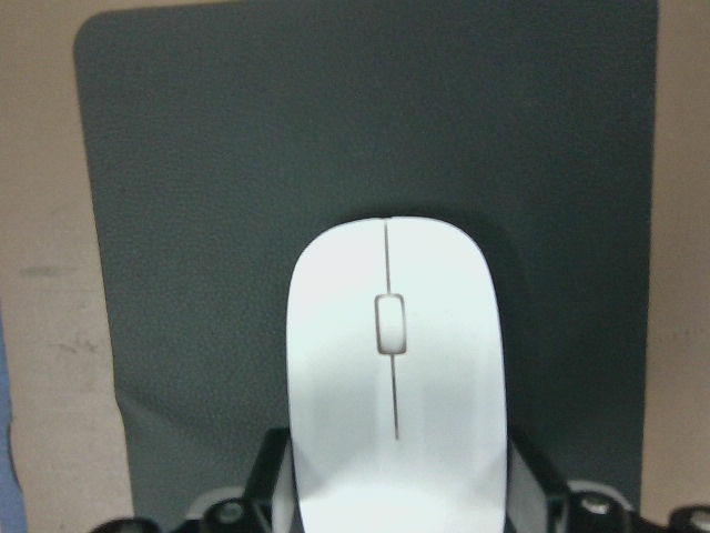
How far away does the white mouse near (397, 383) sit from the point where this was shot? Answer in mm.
About 137 mm from the camera.
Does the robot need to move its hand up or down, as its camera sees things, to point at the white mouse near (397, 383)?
The gripper should go up.
